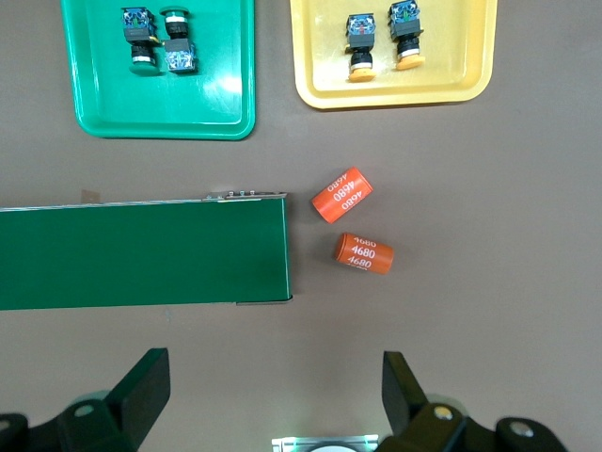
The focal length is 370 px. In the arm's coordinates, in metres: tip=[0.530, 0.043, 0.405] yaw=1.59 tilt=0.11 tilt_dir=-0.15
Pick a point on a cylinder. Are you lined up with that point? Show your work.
Cylinder: pixel (362, 253)
Spot straight below the gripper: (298, 207)
Offset right in the image ≈ 0.095 m
Offset up in the image ≈ -0.065 m
Image right, in the arm's axes = (cos(yaw), sin(yaw)) = (cos(1.59), sin(1.59)) = (-0.019, 1.000)
Image up, in the arm's axes = (-sin(yaw), cos(yaw)) = (-1.000, -0.019)
Move = offset right · image right + offset up · image up = 0.095 · (-0.019, 1.000) + (-0.065) · (-1.000, -0.019) = (0.063, 0.096) m
New position = tip + move = (0.530, 0.043) + (0.063, 0.096) = (0.593, 0.139) m
Length of the move = √(0.063² + 0.096²) = 0.115 m
Lined up (within 0.02 m)? 0.115 ≥ 0.02, so no
